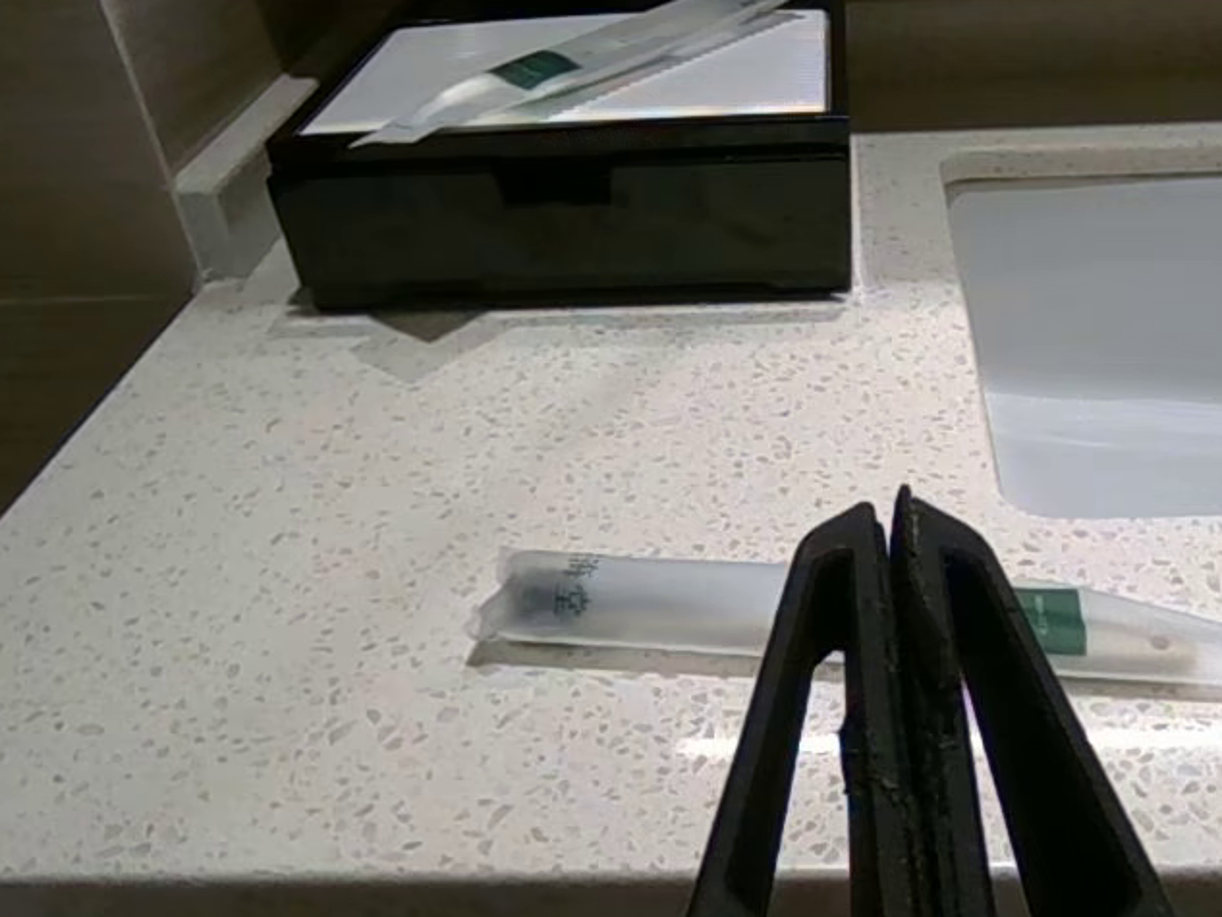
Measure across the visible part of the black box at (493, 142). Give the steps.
Physical size ≈ 21.0 cm
Endpoints: (269, 154), (848, 123)
Apparent size = √((848 − 269)² + (154 − 123)²) = 580 px
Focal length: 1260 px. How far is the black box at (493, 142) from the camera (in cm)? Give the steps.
Distance = focal length × physical size / apparent size = 1260 × 21.0 / 580 = 45.6 cm
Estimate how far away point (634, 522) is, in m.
0.377
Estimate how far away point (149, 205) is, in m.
0.497
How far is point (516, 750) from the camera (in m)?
0.307
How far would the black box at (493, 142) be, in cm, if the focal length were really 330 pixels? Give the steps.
Distance = focal length × physical size / apparent size = 330 × 21.0 / 580 = 11.9 cm
